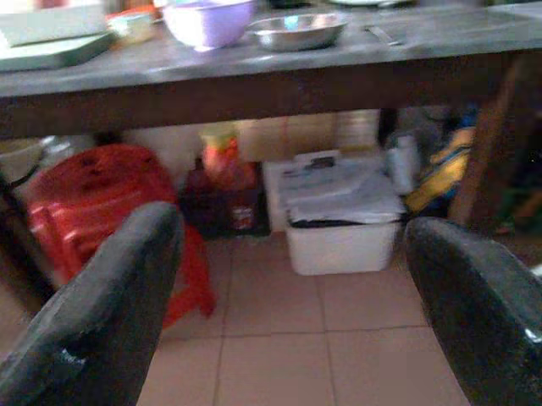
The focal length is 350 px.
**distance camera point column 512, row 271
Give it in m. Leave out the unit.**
0.07

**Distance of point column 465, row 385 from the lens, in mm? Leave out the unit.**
75

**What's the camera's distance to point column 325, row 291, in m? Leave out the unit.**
1.07

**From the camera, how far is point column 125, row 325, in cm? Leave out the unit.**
6

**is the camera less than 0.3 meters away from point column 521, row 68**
no

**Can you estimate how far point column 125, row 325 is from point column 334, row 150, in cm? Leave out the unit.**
104

